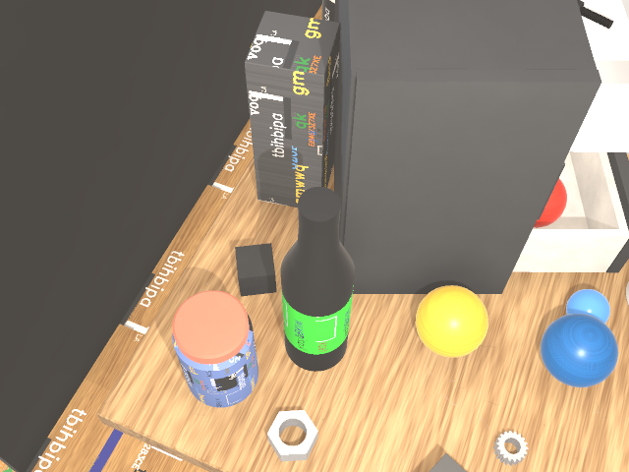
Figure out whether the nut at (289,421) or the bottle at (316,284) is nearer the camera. bottle
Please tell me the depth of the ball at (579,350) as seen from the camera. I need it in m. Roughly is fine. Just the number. 0.64
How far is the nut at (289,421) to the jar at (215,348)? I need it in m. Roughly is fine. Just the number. 0.12
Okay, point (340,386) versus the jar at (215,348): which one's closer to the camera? jar at (215,348)
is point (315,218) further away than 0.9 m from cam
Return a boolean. False
